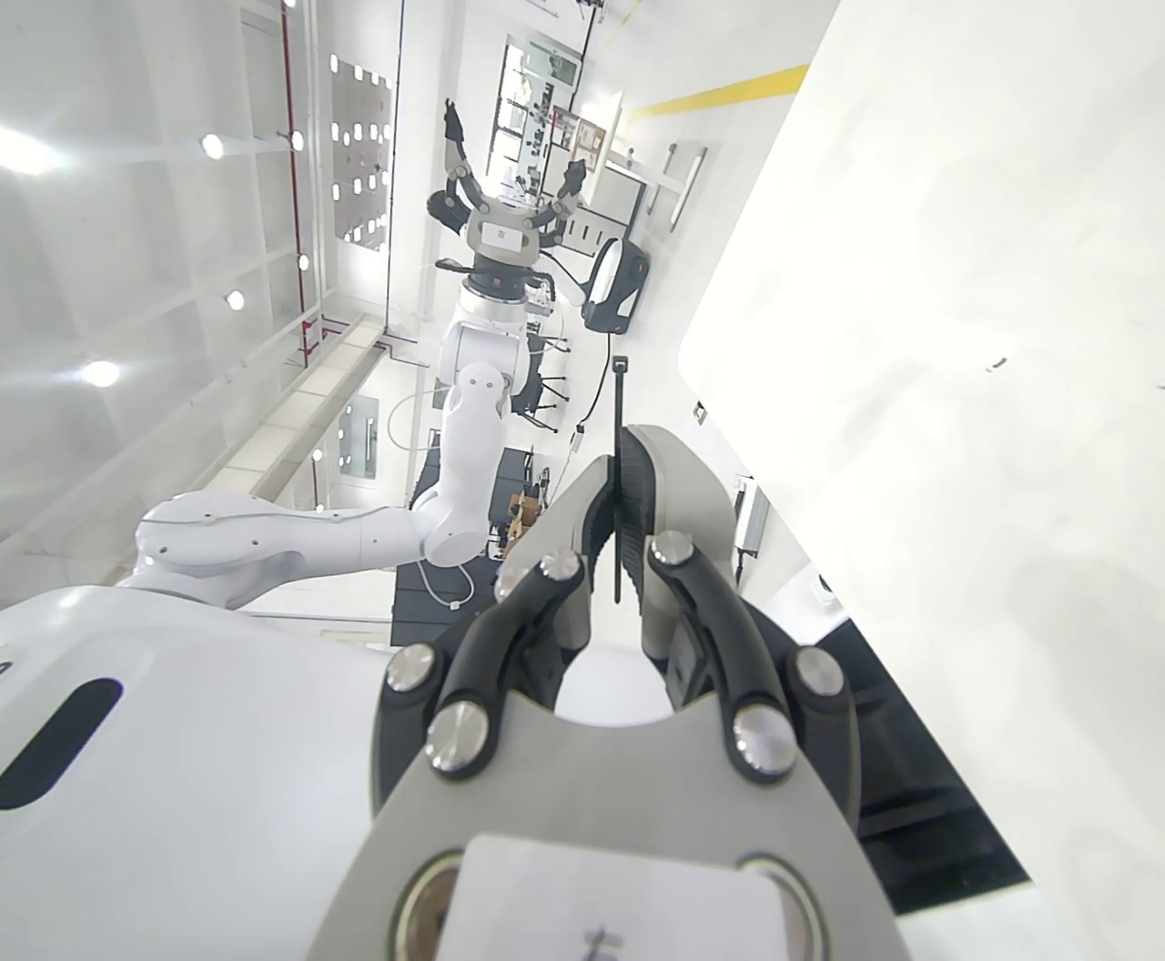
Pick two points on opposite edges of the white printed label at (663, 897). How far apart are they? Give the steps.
Physical size ≈ 3.4 cm
Edges: (453, 897), (779, 897)
Size in pixels = 779 − 453 = 326 px
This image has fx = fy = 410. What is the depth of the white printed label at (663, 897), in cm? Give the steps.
Depth = focal length × physical size ÷ size in pixels = 410 × 3.4 ÷ 326 = 4.3 cm
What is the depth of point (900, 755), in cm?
57.7
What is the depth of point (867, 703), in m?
0.650
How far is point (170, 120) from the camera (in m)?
4.143
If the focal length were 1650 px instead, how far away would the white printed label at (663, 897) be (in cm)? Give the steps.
Depth = focal length × physical size ÷ size in pixels = 1650 × 3.4 ÷ 326 = 17.2 cm
